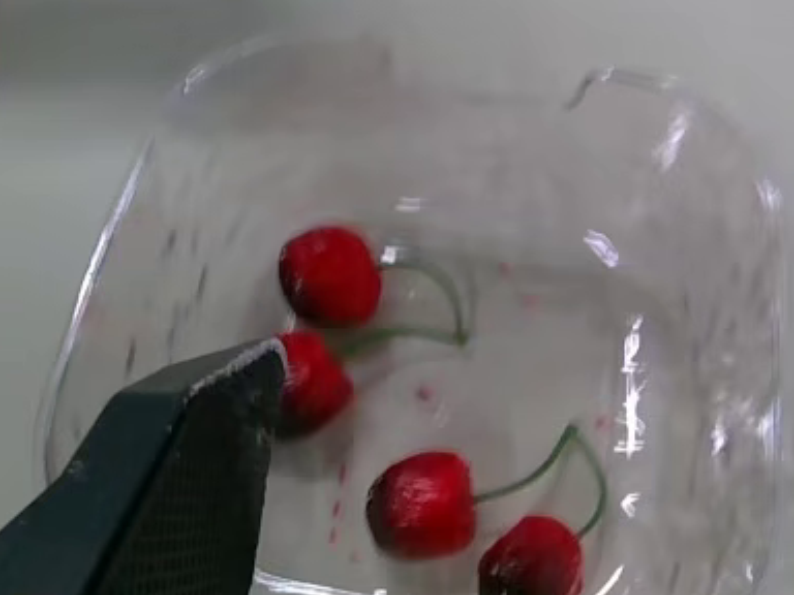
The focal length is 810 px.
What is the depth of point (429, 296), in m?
0.259
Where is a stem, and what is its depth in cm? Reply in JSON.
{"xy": [429, 269], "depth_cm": 26.3}
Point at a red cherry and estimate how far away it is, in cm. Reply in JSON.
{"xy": [327, 265], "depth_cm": 23.9}
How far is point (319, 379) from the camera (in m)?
0.231
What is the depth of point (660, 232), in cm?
26.8
